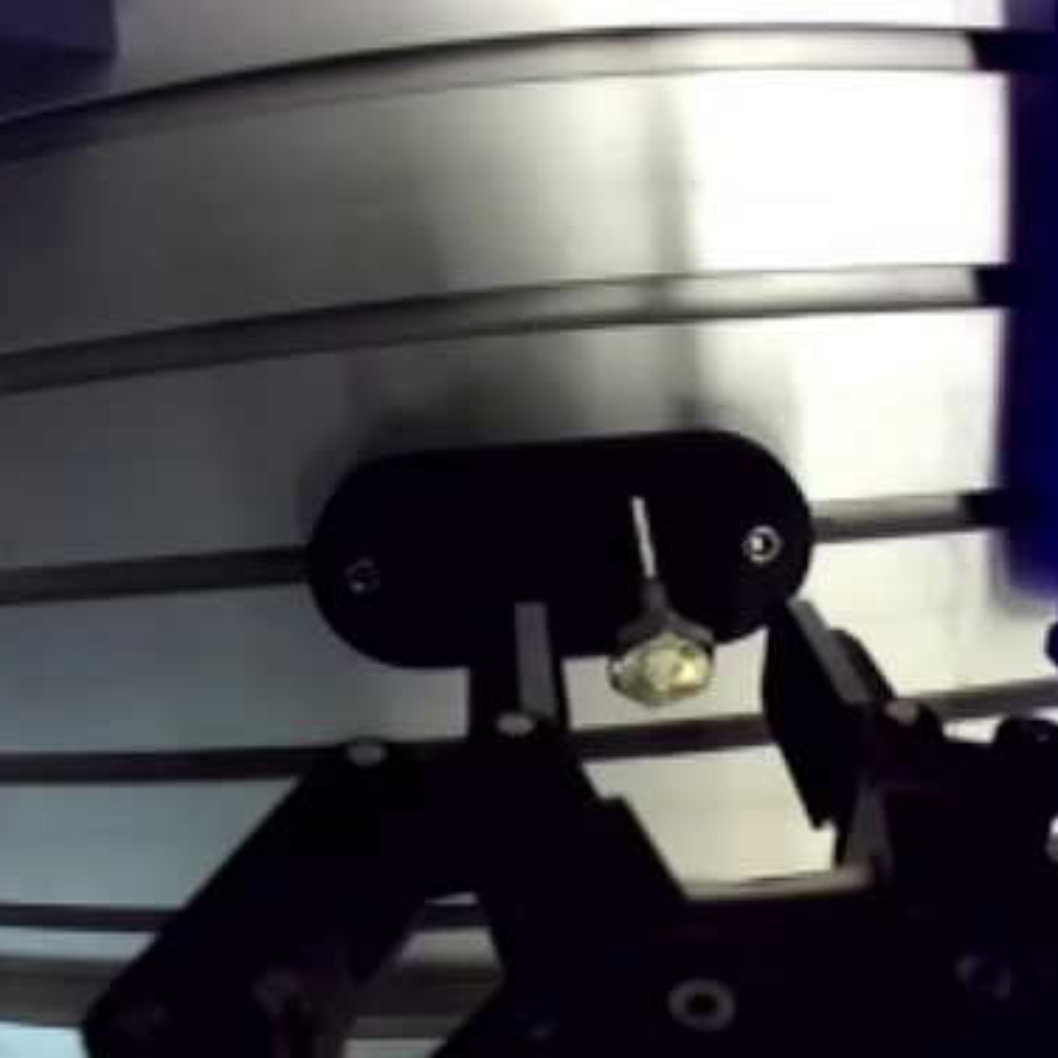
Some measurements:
Operator: Can you tell whether the black oval holder is broader than 0.03m? Write 1 for yes and 0 for no.
Robot: 1
Operator: Could you tell me how long the black oval holder is in the real world in m?
Robot: 0.105m
Operator: Tell me which of the bench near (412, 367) and the bolt sits nearer to the lens.
Robot: the bolt
Operator: Compute the norm of the vector from the bench to the black oval holder near (440, 536). (in m)
Robot: 0.034m
